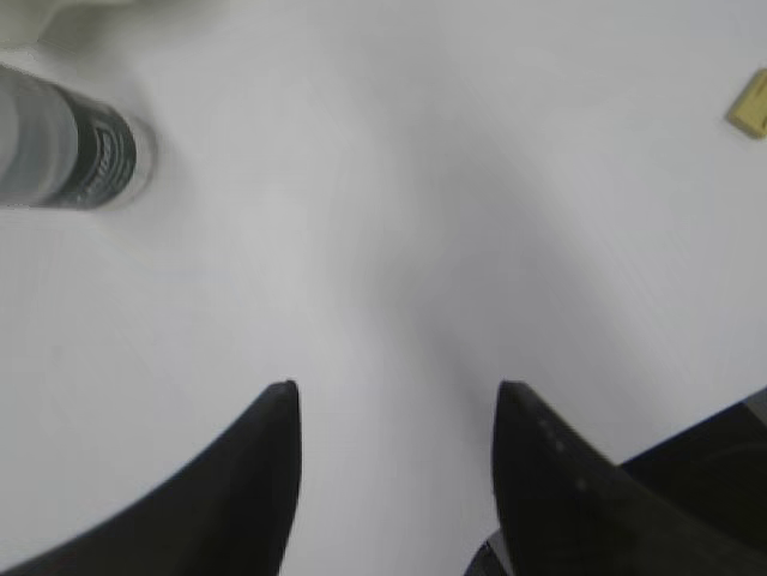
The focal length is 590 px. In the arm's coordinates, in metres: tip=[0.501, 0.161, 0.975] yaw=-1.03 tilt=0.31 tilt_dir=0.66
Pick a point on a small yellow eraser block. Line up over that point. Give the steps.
Small yellow eraser block: at (747, 114)
Where the gripper would land: (403, 310)
Error right in the picture ~ 0.173 m
Error up in the picture ~ 0.103 m
Picture right, in the arm's axes = (cos(yaw), sin(yaw)) = (cos(-1.03), sin(-1.03)) = (0.515, -0.857)
Picture up, in the arm's axes = (-sin(yaw), cos(yaw)) = (0.857, 0.515)
Move = error right * picture right + error up * picture up = 0.173 * (0.515, -0.857) + 0.103 * (0.857, 0.515) = (0.177, -0.095) m
New position = tip + move = (0.501, 0.161) + (0.177, -0.095) = (0.678, 0.066) m
Length of the move = sqrt(0.177**2 + (-0.095)**2) = 0.201 m
Lined up already (within 0.02 m)? 0.201 >= 0.02, so no
